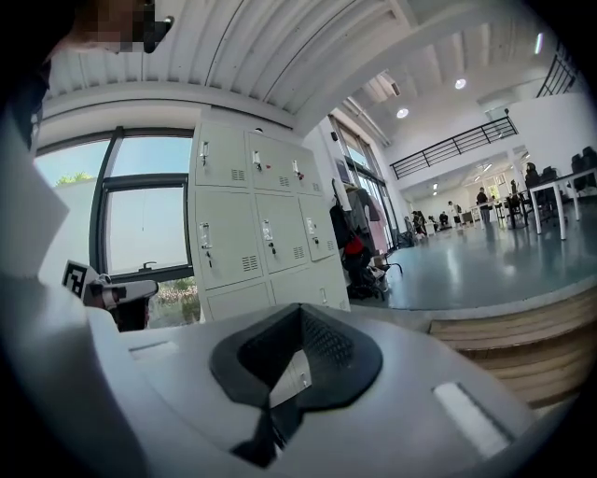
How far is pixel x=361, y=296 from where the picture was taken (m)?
1.538 m.
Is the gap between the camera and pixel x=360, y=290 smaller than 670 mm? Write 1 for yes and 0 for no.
0
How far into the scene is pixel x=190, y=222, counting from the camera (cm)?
47.7 cm.
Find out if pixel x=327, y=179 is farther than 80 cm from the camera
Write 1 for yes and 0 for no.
1
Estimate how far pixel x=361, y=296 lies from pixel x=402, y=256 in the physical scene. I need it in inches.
91.7 in.
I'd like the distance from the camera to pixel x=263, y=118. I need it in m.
1.452 m.
